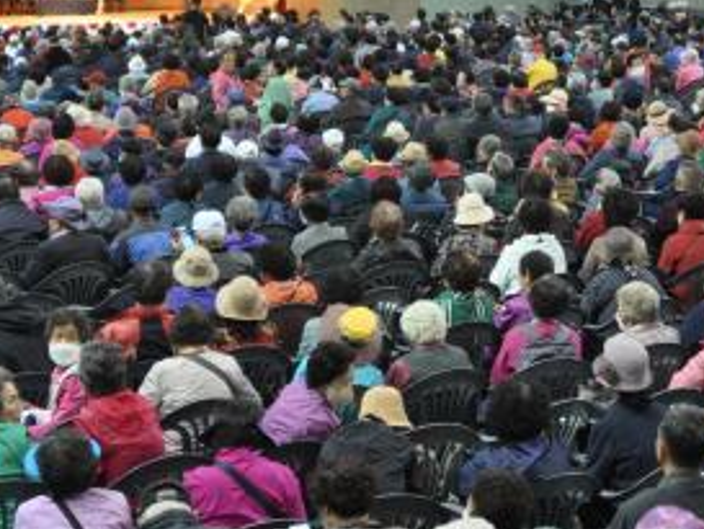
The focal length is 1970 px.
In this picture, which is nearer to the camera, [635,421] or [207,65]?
[635,421]

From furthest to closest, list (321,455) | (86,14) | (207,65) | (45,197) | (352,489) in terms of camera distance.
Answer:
(86,14), (207,65), (45,197), (321,455), (352,489)

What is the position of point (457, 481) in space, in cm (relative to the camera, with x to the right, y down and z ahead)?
(41, 83, 755)

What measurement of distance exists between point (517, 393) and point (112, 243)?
17.3 ft

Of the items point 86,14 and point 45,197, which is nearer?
point 45,197

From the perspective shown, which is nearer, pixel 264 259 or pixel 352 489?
pixel 352 489

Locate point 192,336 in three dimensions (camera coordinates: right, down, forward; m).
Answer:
(-0.64, 0.29, 7.93)

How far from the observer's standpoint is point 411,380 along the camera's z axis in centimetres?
816

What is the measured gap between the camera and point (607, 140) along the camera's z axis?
14.9 metres

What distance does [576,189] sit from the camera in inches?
519

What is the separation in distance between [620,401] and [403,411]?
2.85 feet

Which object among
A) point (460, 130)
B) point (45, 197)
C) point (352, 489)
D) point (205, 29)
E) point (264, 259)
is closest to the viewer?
point (352, 489)

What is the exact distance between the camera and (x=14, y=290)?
9630 millimetres

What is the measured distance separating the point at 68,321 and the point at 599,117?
8.41m

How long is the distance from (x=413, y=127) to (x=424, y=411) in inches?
322

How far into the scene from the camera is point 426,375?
8.18 metres

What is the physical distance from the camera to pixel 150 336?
8982mm

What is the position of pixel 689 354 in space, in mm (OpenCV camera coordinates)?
(1552, 416, 8995)

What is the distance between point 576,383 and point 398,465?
1758 millimetres

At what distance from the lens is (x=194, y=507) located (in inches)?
250

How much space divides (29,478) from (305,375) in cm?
112

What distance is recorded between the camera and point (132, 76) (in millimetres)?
20221

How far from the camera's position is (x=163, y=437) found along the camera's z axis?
7422 millimetres
